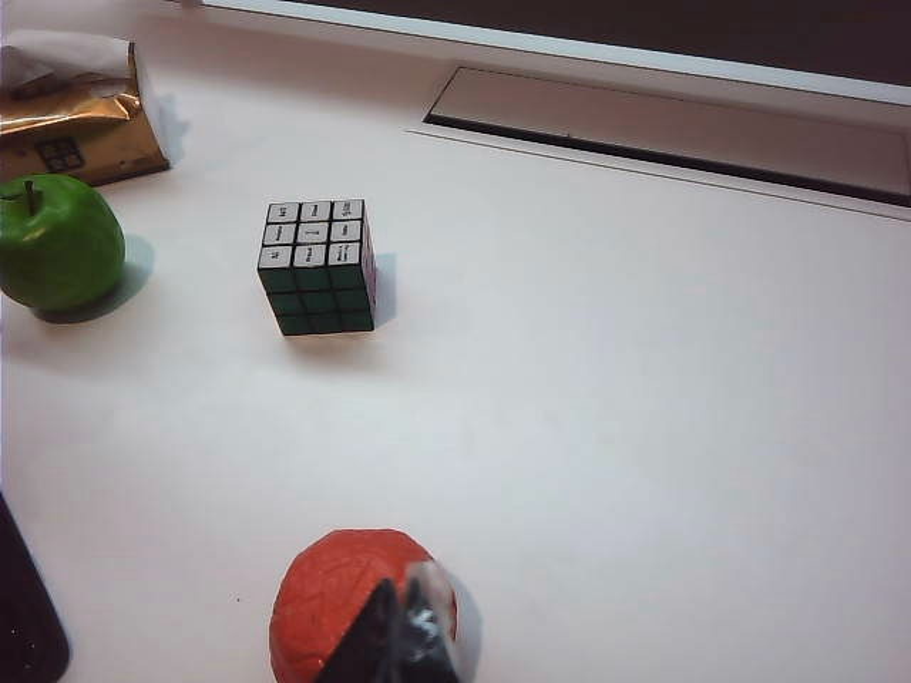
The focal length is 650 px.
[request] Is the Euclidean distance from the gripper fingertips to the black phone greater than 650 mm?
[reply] no
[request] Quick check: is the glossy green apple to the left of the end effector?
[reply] yes
